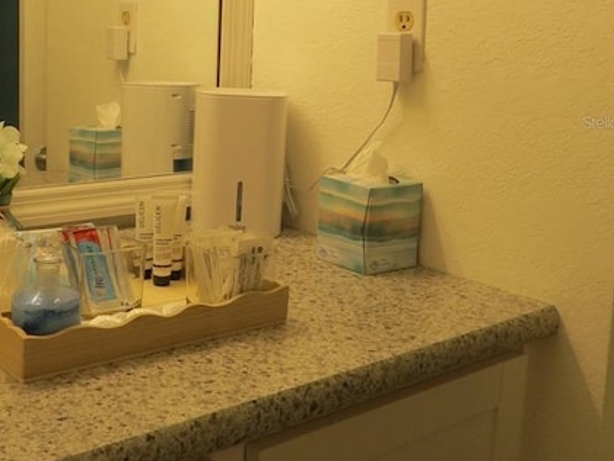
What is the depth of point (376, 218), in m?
1.222
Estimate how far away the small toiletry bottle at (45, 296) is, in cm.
87.5
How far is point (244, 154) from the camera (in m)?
1.339
